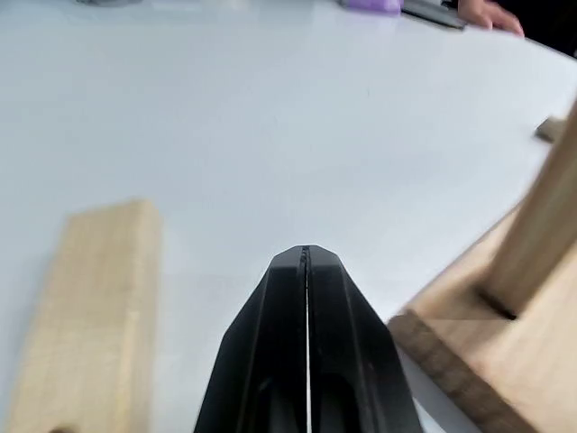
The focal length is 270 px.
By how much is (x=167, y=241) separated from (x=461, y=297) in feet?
0.457

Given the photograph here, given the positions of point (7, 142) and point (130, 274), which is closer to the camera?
point (130, 274)

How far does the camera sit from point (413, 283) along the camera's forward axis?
0.139 meters

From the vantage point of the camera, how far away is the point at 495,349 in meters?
0.104

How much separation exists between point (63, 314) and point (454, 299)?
15.0cm

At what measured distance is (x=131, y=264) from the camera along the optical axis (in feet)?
0.354

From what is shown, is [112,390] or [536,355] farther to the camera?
[536,355]

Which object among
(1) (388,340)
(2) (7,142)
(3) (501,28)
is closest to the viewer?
(1) (388,340)

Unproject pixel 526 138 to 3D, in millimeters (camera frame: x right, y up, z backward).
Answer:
(225, 96, -270)

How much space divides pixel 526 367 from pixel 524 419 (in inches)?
0.73

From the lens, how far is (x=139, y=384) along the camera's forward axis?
0.090m

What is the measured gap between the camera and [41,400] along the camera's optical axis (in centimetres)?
7.9

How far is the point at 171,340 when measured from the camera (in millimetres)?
108

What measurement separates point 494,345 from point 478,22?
2.680 ft

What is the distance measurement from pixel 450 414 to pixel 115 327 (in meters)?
0.127

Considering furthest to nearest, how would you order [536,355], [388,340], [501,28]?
1. [501,28]
2. [536,355]
3. [388,340]

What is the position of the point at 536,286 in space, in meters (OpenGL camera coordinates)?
(0.090, -0.019, -0.103)

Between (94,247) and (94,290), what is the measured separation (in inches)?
0.82

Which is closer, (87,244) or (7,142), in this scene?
(87,244)

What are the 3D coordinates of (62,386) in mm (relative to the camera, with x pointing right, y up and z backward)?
(-71, -45, -81)

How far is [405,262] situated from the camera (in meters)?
0.146

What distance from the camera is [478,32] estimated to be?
590mm

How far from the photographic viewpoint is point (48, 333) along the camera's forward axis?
91mm
